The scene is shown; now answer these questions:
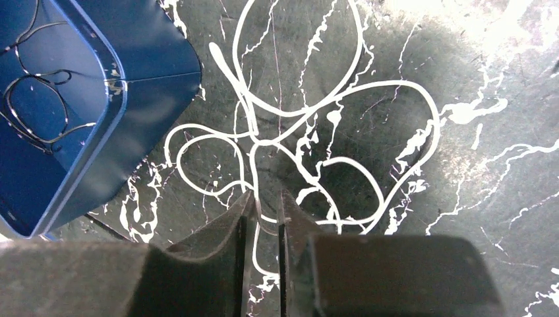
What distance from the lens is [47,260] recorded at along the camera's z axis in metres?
0.032

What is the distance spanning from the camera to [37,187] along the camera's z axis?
9.07 inches

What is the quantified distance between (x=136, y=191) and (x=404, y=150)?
201mm

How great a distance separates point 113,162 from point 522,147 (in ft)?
0.701

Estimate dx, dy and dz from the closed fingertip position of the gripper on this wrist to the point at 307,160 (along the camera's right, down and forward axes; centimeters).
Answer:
(2.3, -1.8, 1.1)

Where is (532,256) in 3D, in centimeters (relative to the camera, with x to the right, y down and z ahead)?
(11.7, 4.4, 13.1)

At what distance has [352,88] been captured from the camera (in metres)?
0.137

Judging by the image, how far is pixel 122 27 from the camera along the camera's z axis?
0.131 metres

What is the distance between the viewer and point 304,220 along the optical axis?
0.097 meters

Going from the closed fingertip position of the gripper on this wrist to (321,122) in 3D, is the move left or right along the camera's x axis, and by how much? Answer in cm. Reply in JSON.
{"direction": "right", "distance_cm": 2.9}

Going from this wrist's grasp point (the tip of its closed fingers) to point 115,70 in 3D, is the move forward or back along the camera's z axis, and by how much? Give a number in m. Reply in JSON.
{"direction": "back", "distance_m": 0.030}

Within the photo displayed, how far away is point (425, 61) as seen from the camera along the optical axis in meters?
0.122

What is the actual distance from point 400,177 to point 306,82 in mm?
67

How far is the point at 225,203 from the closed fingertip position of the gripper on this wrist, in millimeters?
56

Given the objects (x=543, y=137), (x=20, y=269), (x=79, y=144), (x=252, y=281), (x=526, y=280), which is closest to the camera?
(x=20, y=269)

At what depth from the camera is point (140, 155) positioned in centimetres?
20.0

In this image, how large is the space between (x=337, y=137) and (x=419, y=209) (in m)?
0.055

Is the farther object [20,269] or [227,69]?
[227,69]

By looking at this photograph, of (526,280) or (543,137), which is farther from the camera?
(526,280)

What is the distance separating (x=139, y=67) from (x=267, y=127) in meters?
0.070

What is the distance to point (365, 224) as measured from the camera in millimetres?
160

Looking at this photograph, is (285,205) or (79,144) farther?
(79,144)

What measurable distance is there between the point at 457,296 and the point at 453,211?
12.8cm

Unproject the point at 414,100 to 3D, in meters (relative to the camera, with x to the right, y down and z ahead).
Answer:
(0.061, -0.027, 0.129)

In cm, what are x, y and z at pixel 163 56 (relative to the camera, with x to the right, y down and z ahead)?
(-5.8, -5.2, 14.2)

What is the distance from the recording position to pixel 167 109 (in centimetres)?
16.3

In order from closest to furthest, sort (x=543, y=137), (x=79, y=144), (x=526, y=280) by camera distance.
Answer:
(x=543, y=137) < (x=526, y=280) < (x=79, y=144)
